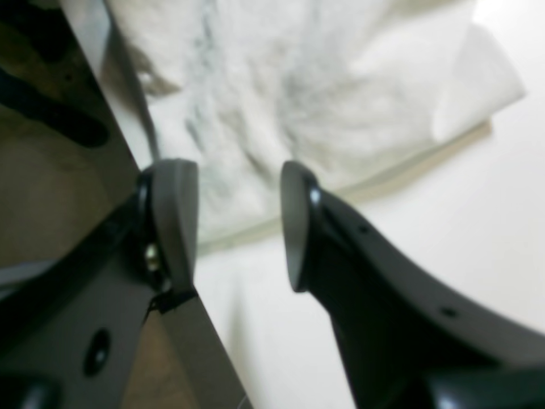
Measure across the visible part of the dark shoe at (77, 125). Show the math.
Actual size ≈ 9.4 cm
Edges: (70, 139), (84, 113)
Size in the image = √((84 - 70)² + (139 - 113)²) = 30 px
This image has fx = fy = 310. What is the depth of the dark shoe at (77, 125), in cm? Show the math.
Distance from the camera = focal length × actual size / size in the image = 310 × 9.4 / 30 = 97.1 cm
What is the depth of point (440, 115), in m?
0.16
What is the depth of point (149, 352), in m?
0.98
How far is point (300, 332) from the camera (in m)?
0.18
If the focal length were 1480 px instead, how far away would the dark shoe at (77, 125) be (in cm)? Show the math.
Distance from the camera = focal length × actual size / size in the image = 1480 × 9.4 / 30 = 463.7 cm
